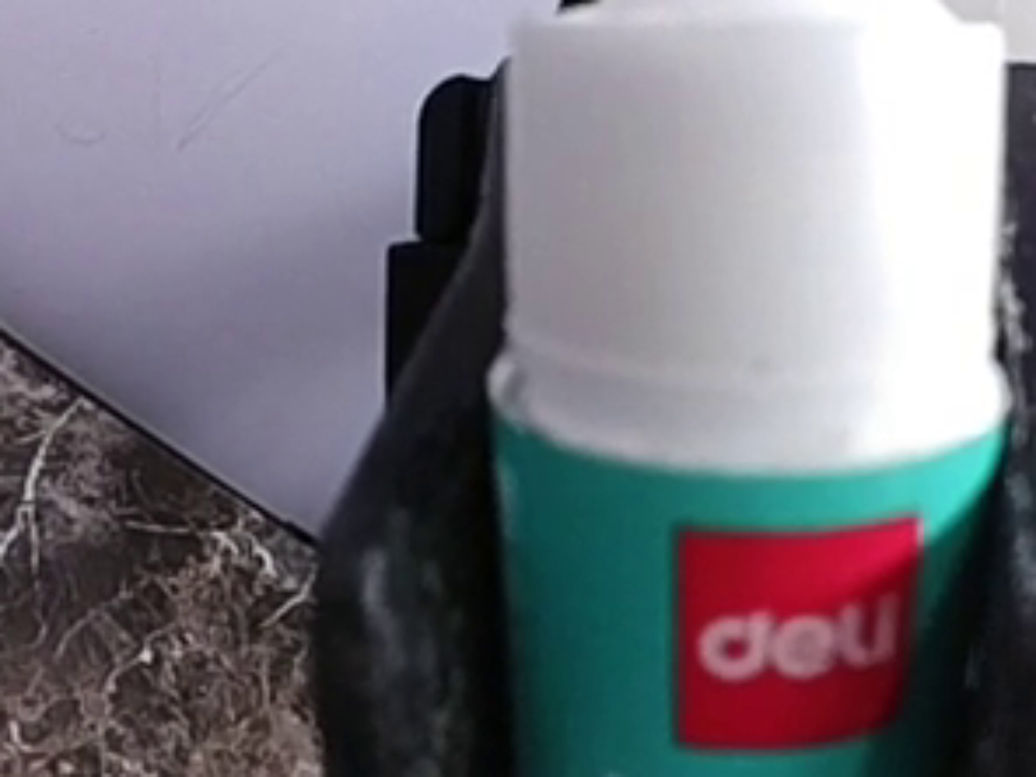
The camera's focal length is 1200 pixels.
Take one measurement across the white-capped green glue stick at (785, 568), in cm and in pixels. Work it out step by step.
Physical span ~ 2.1 cm
Edge pixels: (509, 568), (974, 568)
Span in pixels = 974 - 509 = 465 px
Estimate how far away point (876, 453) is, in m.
0.050
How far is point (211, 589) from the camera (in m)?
0.584
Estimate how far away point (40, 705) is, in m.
0.442
